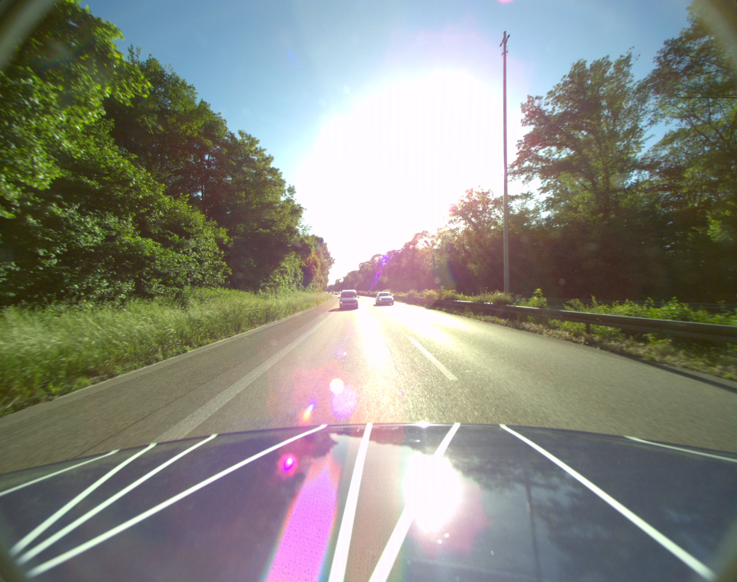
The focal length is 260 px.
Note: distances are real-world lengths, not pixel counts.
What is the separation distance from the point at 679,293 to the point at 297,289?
39.3m

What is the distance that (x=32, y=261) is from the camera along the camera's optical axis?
735 cm

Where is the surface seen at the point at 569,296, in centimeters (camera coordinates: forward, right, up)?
(2919, 2247, -26)

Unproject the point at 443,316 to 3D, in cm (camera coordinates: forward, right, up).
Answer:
(1618, 458, -142)

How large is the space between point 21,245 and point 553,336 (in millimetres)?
15378

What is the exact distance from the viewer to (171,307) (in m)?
10.9

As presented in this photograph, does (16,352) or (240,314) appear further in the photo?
(240,314)

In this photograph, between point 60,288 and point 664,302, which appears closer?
point 60,288

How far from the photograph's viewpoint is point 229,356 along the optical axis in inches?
285

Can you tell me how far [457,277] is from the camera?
5758cm

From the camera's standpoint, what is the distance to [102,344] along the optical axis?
5594 mm

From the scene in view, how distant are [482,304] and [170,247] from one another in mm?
15408

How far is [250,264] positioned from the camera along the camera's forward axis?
1972 cm

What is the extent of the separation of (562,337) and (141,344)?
11.7 m

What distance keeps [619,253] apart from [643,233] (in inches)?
224

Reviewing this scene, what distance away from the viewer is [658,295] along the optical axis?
20708 millimetres

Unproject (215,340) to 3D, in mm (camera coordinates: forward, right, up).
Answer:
(9086, -5412, -1650)

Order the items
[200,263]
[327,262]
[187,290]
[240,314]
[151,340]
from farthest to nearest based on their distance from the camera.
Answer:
[327,262]
[200,263]
[187,290]
[240,314]
[151,340]

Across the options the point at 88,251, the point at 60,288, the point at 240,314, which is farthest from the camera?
the point at 240,314

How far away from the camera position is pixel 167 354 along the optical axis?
6.89 meters

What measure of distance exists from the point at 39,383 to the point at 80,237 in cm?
564

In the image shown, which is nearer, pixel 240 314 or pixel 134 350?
pixel 134 350

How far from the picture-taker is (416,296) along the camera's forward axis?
30.4 metres
